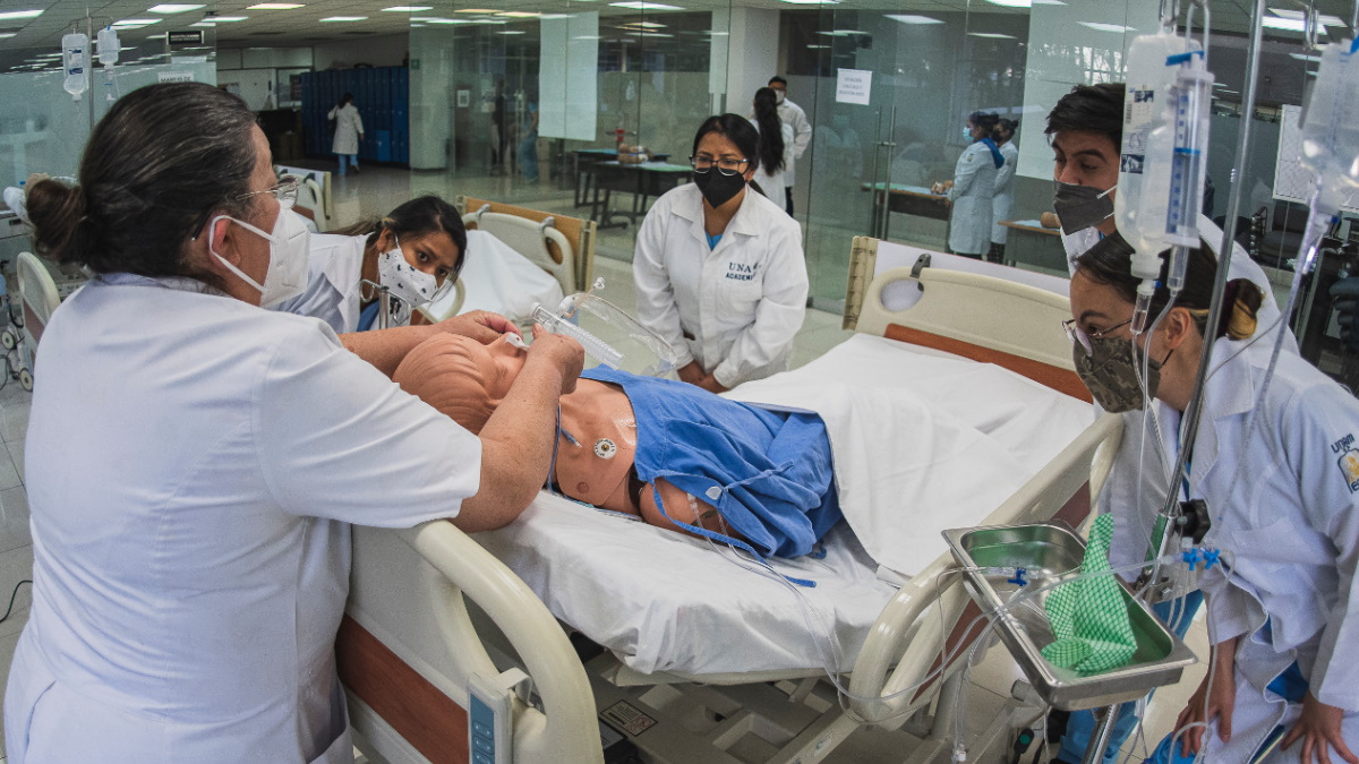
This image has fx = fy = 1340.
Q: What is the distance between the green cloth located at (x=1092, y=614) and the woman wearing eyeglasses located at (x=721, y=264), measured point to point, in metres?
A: About 2.515 m, straight-line.
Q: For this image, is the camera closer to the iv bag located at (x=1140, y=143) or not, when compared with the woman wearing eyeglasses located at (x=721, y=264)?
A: Yes
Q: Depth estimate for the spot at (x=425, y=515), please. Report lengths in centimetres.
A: It's roughly 181.7 cm from the lens.
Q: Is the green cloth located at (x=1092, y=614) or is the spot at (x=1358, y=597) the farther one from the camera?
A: The spot at (x=1358, y=597).
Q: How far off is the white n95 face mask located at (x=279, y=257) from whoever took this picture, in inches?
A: About 75.2 in.
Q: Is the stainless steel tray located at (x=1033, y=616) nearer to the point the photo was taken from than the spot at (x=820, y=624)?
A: Yes
